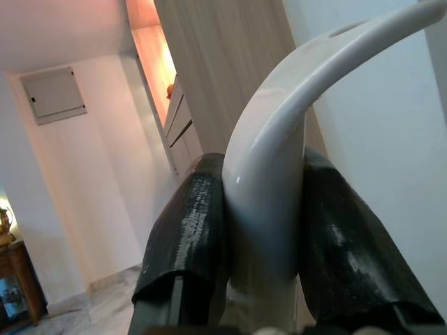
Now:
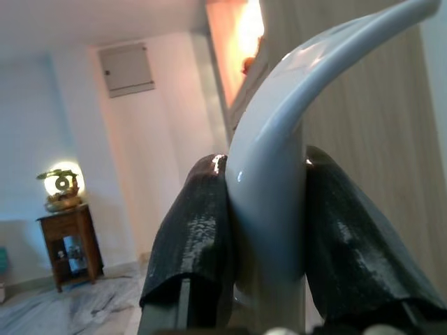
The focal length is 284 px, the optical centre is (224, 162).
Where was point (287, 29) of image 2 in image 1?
[196, 65]
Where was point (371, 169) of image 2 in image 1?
hidden
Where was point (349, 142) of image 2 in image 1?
hidden
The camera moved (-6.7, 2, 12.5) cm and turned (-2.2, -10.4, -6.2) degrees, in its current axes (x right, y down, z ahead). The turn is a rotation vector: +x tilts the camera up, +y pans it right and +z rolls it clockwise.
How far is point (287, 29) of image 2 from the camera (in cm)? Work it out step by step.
Same point in image 1: (196, 65)
Lens distortion: small
With the camera's turn undone = (196, 65) rotated by (2.2, 10.4, 6.2) degrees = (259, 53)
Shift in x = 259 − 287 = -28 px
Pixels from centre = 259 − 224 = 35 px
Depth = (focal length × move right − pixels from centre × move ahead) ÷ shift = (284 × (-6.7) − 35 × 12.5) ÷ (-28) = (-1902.8 − 437.5) ÷ (-28) = -2340.3 ÷ (-28) = 83.6 cm
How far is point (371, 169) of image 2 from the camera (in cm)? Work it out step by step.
Same point in image 1: hidden, so can't triangulate
Depth ≈ 85.9 cm
